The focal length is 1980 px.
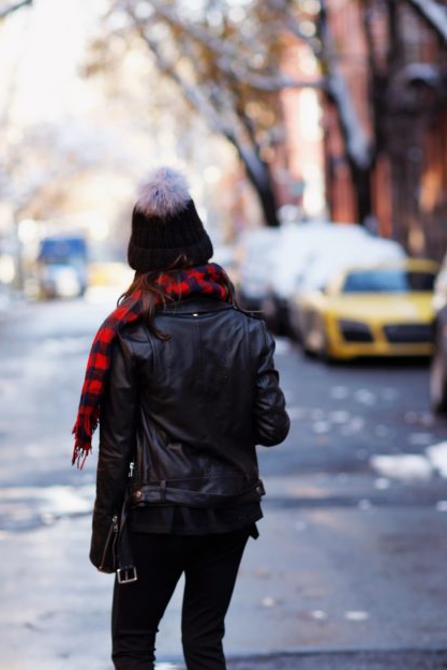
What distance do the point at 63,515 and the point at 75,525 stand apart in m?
0.46

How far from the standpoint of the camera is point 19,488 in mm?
13341

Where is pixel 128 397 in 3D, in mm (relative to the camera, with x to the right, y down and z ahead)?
(-246, 160, 5089)

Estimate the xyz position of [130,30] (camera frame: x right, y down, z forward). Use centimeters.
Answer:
(-224, -732, 4759)

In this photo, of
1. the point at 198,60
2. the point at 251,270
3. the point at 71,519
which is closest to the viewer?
the point at 71,519

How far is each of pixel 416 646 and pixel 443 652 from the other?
0.14 metres

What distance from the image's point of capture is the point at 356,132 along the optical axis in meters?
39.3

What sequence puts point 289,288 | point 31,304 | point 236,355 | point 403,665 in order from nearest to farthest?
point 236,355
point 403,665
point 289,288
point 31,304

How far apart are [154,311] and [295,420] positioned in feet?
41.4

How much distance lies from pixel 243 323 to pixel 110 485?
1.85ft

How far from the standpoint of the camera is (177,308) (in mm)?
5160

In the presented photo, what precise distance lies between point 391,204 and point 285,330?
82.0 ft

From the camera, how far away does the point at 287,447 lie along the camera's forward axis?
51.4 feet

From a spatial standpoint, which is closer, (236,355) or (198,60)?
(236,355)

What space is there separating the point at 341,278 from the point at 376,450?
11485 mm

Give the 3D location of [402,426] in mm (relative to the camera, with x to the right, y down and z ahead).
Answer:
(1537, 783, 17006)

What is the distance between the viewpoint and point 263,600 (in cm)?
901

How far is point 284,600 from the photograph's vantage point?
898cm

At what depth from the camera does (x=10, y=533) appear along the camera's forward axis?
37.1 feet

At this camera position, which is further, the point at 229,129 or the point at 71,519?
the point at 229,129

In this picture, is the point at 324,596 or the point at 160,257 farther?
the point at 324,596

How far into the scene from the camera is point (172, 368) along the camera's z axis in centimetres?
511

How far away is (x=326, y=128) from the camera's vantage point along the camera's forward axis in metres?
51.7
